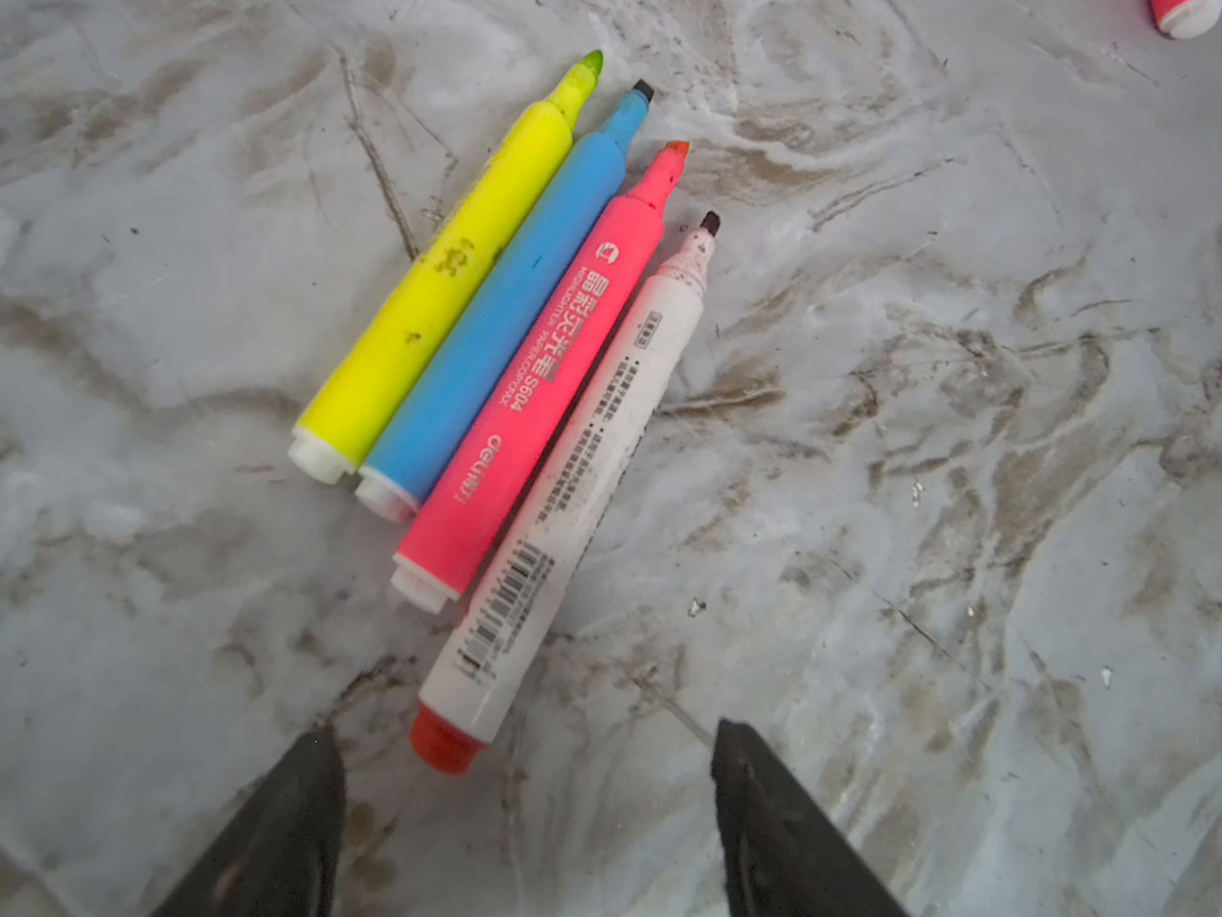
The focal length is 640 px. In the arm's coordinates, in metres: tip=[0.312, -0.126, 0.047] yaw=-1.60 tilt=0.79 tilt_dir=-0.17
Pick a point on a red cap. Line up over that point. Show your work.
Red cap: at (447, 749)
Spot straight below the gripper: (501, 734)
Offset right in the picture ≈ -0.012 m
Offset up in the picture ≈ 0.000 m
Picture right, in the arm's axes = (cos(yaw), sin(yaw)) = (cos(-1.60), sin(-1.60)) = (-0.029, -1.000)
Picture up, in the arm's axes = (-sin(yaw), cos(yaw)) = (1.000, -0.029)
Move = offset right × picture right + offset up × picture up = -0.012 × (-0.029, -1.000) + 0.000 × (1.000, -0.029) = (0.000, 0.012) m
Target = tip + move = (0.312, -0.126) + (0.000, 0.012) = (0.312, -0.114) m
Length of the move = √(0.000² + 0.012²) = 0.012 m
Lined up before moving (within 0.02 m)? 0.012 < 0.02, so yes
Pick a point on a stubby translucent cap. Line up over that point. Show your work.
Stubby translucent cap: at (315, 457)
Spot straight below the gripper: (501, 734)
Offset right in the picture ≈ -0.039 m
Offset up in the picture ≈ 0.050 m
Picture right, in the arm's axes = (cos(yaw), sin(yaw)) = (cos(-1.60), sin(-1.60)) = (-0.029, -1.000)
Picture up, in the arm's axes = (-sin(yaw), cos(yaw)) = (1.000, -0.029)
Move = offset right × picture right + offset up × picture up = -0.039 × (-0.029, -1.000) + 0.050 × (1.000, -0.029) = (0.051, 0.038) m
Target = tip + move = (0.312, -0.126) + (0.051, 0.038) = (0.363, -0.088) m
Length of the move = √(0.051² + 0.038²) = 0.064 m
Lined up before moving (within 0.02 m)? 0.064 ≥ 0.02, so no
